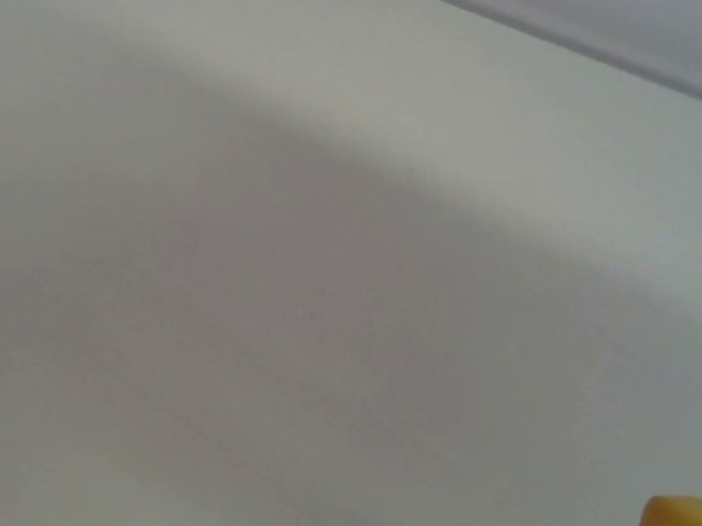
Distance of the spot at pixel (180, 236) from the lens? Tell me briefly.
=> Around 0.39 metres.
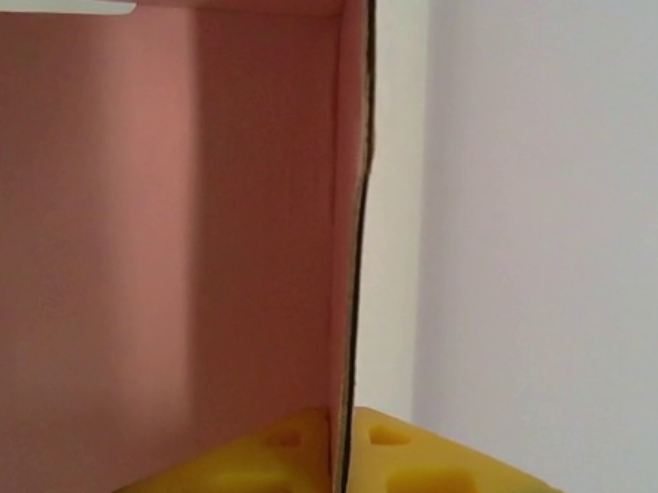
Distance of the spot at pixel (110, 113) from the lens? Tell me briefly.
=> Around 0.12 metres.
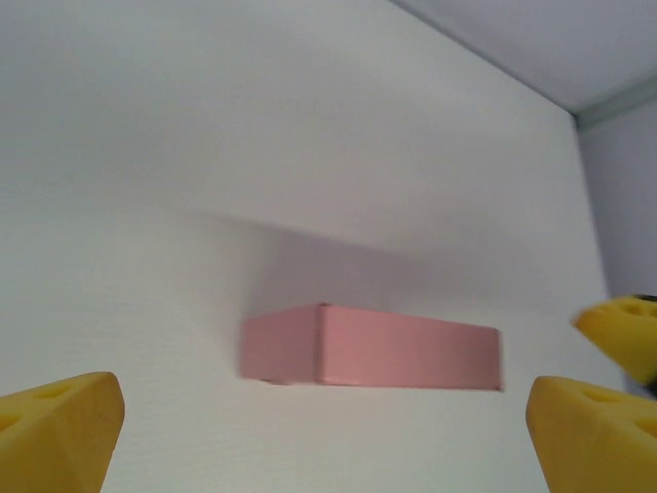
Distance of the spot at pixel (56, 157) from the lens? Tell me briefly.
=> Around 0.24 metres.
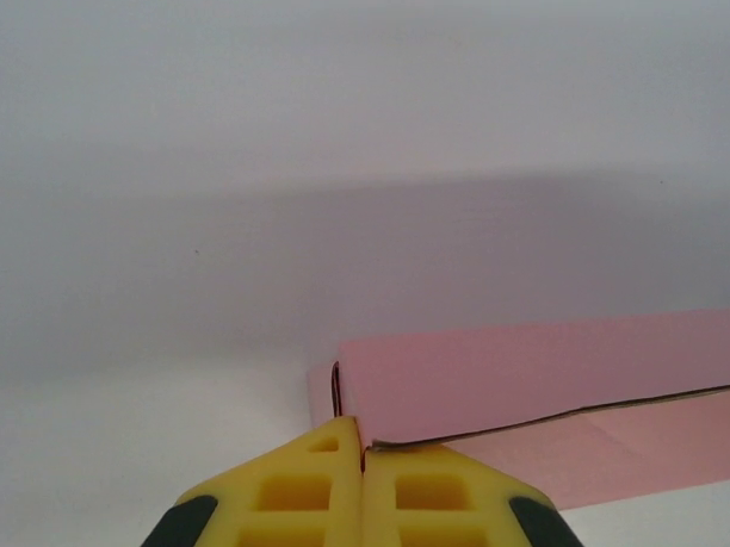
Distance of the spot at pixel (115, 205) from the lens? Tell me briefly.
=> Around 0.19 metres.
